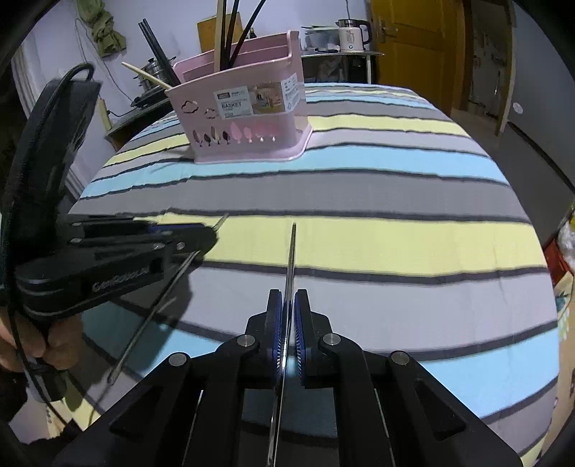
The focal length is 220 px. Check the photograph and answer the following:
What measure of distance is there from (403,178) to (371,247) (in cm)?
8.4

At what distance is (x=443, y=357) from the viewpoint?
0.297ft

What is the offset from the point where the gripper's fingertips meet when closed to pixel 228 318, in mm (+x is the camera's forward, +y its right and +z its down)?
(3, -38, 12)

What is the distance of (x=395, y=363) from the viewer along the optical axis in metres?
0.062

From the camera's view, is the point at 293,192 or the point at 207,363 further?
the point at 293,192

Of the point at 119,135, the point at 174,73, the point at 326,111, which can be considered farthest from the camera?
the point at 119,135

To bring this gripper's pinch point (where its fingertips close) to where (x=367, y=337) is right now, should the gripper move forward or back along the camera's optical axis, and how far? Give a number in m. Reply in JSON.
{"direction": "back", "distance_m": 0.019}

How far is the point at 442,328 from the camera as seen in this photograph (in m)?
0.101

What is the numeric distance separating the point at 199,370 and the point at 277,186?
0.543ft

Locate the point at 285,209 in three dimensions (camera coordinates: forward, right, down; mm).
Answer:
(179, -1, -25)

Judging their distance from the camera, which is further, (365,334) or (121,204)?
(121,204)

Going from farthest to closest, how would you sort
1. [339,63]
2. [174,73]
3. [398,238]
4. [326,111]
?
[339,63]
[326,111]
[174,73]
[398,238]

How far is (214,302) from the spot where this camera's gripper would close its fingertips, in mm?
51

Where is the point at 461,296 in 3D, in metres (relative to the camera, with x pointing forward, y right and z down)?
(0.108, 0.115, 0.036)

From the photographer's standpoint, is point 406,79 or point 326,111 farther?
point 406,79

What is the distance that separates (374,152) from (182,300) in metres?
0.225

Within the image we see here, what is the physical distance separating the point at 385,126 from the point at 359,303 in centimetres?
23.7

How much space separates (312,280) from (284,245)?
0.034 meters

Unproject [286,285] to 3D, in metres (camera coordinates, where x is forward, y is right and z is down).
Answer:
(0.139, 0.000, 0.028)

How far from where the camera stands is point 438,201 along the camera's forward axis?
0.153m

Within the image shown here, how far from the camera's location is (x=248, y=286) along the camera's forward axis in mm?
143

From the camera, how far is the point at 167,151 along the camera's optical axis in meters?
0.307

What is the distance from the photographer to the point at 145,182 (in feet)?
0.856

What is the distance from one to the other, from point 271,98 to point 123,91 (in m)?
1.824

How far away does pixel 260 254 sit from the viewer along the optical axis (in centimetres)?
15.7

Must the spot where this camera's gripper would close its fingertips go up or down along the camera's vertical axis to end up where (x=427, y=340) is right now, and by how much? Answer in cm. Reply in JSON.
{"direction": "down", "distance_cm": 2.1}

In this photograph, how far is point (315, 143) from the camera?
9.28 inches
